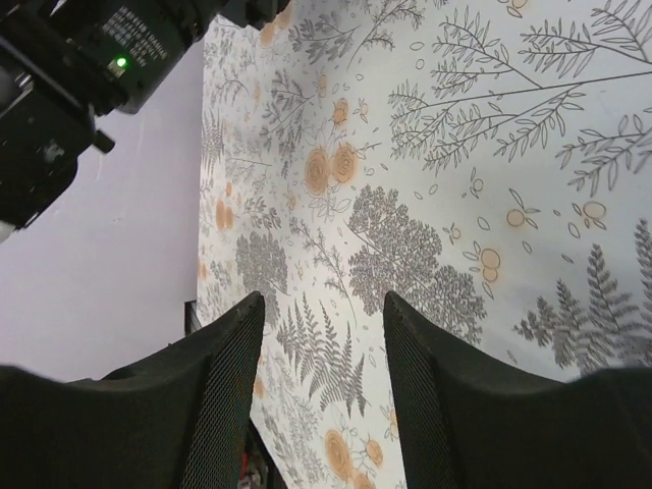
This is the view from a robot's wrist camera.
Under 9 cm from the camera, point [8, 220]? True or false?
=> False.
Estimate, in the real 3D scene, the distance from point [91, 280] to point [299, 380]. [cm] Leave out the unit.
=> 47.7
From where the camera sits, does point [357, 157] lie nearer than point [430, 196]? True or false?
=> False.
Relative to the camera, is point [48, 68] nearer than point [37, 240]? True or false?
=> True.
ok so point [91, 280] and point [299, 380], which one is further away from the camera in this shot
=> point [91, 280]
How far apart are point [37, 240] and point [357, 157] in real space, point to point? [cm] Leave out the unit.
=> 57.8
